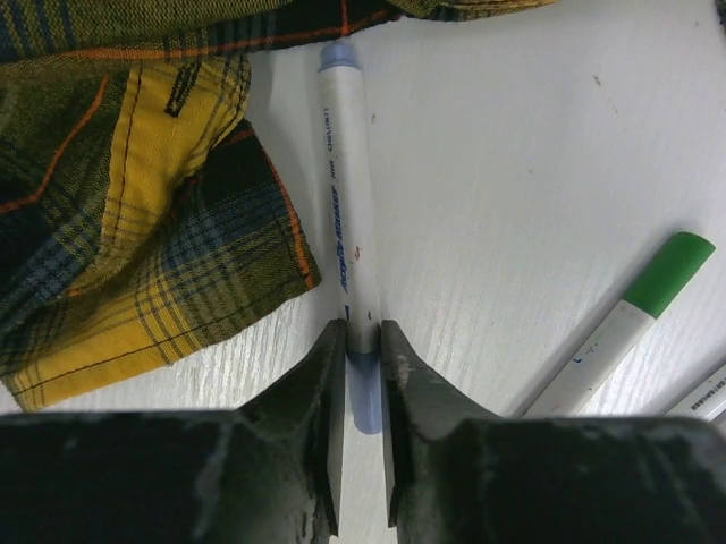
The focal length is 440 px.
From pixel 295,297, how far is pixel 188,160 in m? 0.051
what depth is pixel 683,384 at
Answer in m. 0.161
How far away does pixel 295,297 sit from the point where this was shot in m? 0.141
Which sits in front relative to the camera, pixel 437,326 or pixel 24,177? pixel 24,177
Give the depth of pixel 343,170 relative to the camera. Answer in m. 0.132
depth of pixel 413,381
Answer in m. 0.092
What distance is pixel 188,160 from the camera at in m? 0.116
